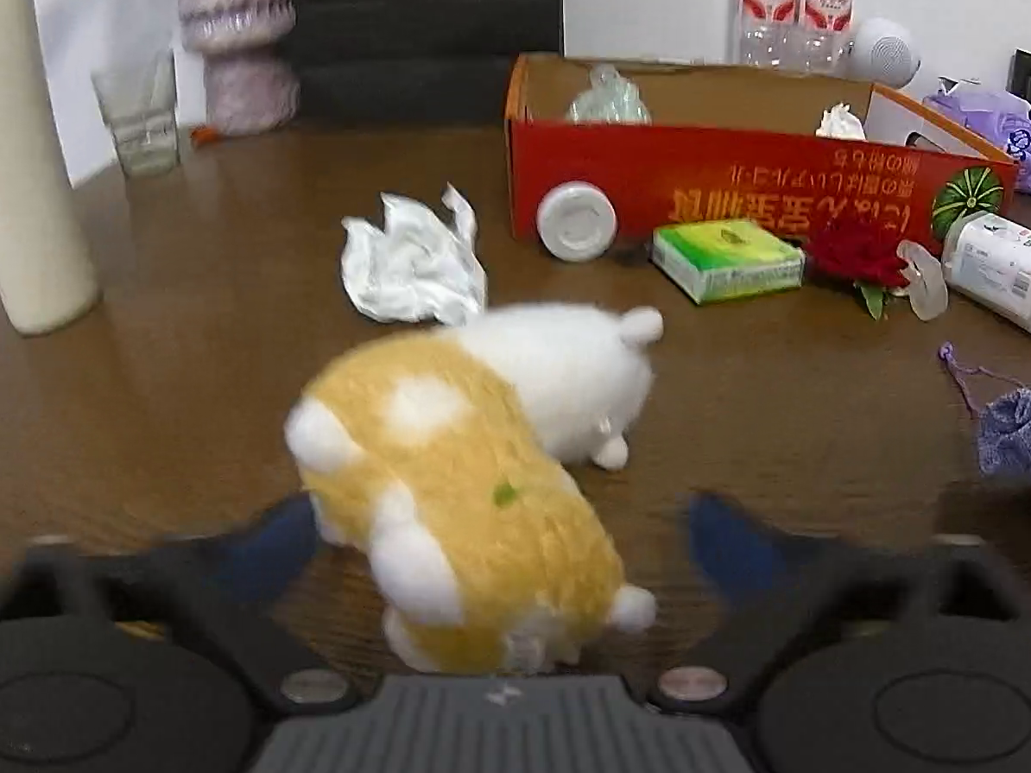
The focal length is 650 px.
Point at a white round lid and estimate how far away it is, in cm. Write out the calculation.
Location: (578, 219)
Opposite edges: (558, 186), (594, 259)
Size in the image = √((594 - 558)² + (259 - 186)²) = 81 px
Actual size ≈ 4.3 cm
Distance from the camera = focal length × actual size / size in the image = 650 × 4.3 / 81 = 34.5 cm
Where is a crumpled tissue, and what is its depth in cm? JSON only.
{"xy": [414, 264], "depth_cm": 28.5}
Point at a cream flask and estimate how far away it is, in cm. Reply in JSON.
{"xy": [3, 139], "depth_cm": 24.2}
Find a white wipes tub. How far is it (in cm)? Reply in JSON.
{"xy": [1015, 275], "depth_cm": 26.4}
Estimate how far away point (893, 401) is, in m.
0.234
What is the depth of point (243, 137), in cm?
59.8
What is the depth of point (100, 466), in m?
0.212
